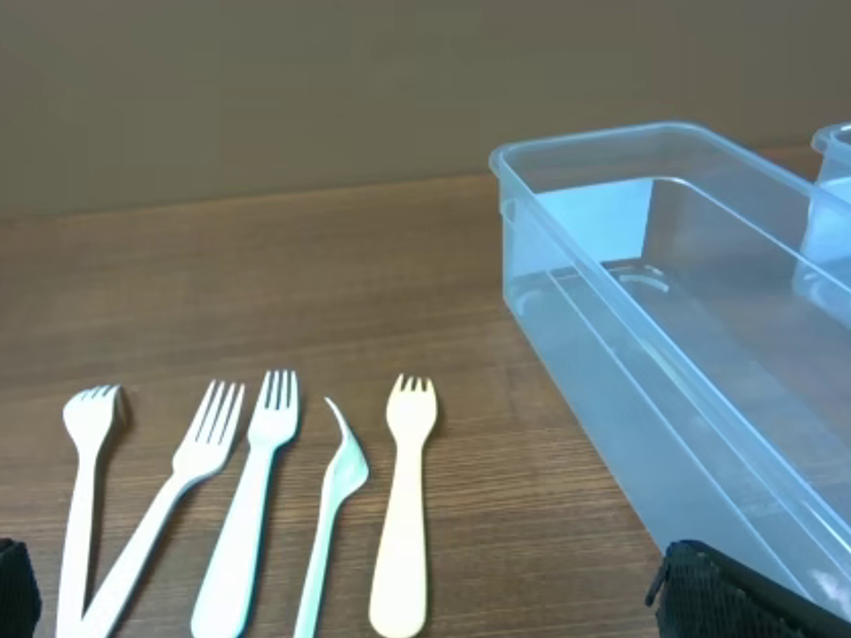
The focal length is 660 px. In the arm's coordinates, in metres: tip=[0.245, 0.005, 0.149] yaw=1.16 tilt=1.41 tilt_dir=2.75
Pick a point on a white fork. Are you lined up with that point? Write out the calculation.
White fork: at (224, 594)
Going straight down, the gripper lands: below the picture
Offset right in the picture ≈ -0.066 m
Offset up in the picture ≈ 0.102 m
Picture right, in the arm's axes = (cos(yaw), sin(yaw)) = (cos(1.16), sin(1.16)) = (0.399, 0.917)
Picture up, in the arm's axes = (-sin(yaw), cos(yaw)) = (-0.917, 0.399)
Move = offset right · picture right + offset up · picture up = -0.066 · (0.399, 0.917) + 0.102 · (-0.917, 0.399) = (-0.120, -0.020) m
Target = tip + move = (0.245, 0.005) + (-0.120, -0.020) = (0.125, -0.015) m
Distance to move = √((-0.120)² + (-0.020)²) = 0.122 m
Lined up (within 0.02 m)? 0.122 ≥ 0.02, so no
